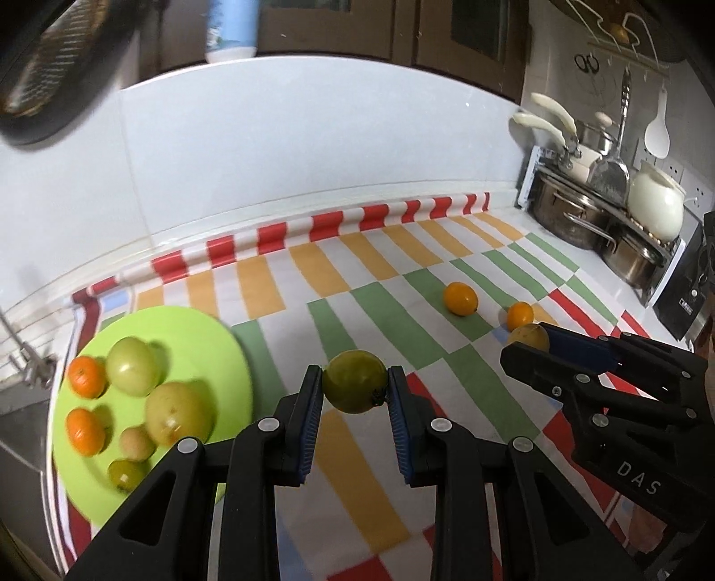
(1) distance from point (502, 340) to point (329, 183)?
(A) 0.580 m (B) 0.287 m (C) 1.171 m
Solution: B
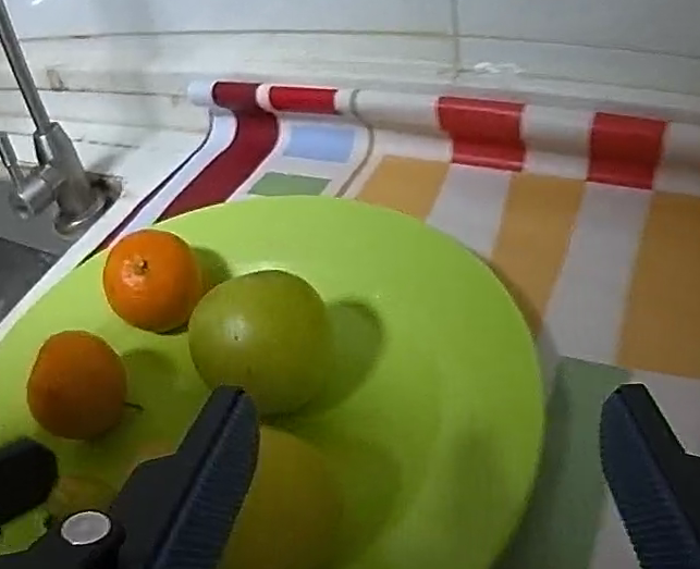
(2) distance from point (314, 542) to point (48, 388)?
(A) 0.118 m (B) 0.397 m (C) 0.217 m (D) 0.729 m
Solution: A
